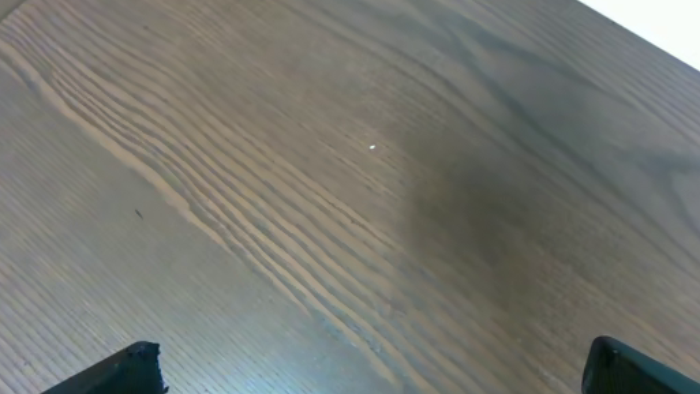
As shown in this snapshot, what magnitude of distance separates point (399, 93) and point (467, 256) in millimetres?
143

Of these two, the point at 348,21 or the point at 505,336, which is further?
the point at 348,21

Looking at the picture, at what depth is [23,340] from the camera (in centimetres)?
31.5

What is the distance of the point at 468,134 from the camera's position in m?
0.351

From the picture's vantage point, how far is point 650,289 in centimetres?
31.1

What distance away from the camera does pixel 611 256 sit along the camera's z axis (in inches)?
12.57

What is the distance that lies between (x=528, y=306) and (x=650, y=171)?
0.487ft

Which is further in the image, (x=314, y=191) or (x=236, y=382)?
(x=314, y=191)

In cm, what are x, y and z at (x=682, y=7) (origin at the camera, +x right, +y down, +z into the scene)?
(28.3, -16.1, 36.7)

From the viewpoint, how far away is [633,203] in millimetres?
330

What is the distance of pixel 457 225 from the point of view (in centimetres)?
33.0

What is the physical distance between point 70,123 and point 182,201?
0.389 feet

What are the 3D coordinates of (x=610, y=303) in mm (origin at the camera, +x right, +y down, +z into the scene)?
(188, 77, 309)

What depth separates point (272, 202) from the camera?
33.9 cm

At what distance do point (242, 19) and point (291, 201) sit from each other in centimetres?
17.2

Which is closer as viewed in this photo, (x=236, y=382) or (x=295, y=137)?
(x=236, y=382)

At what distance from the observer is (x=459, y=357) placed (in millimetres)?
302

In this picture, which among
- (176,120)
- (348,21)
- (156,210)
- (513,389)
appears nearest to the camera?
(513,389)

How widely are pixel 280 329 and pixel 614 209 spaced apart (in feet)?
0.870

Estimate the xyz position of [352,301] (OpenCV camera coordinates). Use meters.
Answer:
(0.002, 0.075, 0.315)

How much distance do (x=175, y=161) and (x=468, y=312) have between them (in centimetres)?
25.0

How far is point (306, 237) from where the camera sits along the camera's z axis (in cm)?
33.0

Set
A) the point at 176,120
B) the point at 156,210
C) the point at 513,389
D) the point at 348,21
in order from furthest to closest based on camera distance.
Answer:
the point at 348,21, the point at 176,120, the point at 156,210, the point at 513,389
